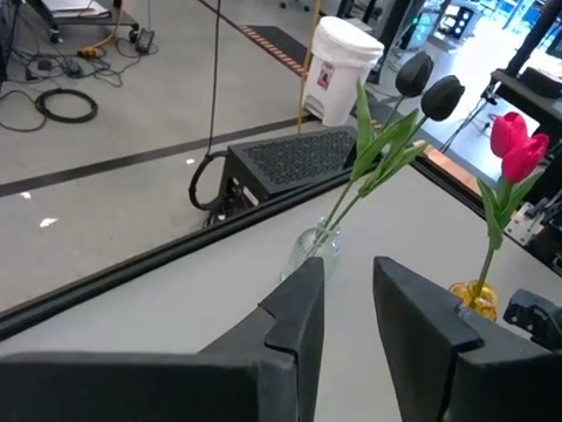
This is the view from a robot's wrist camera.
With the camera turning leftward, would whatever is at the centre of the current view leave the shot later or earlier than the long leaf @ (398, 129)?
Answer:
later
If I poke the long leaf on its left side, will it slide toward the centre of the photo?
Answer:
no
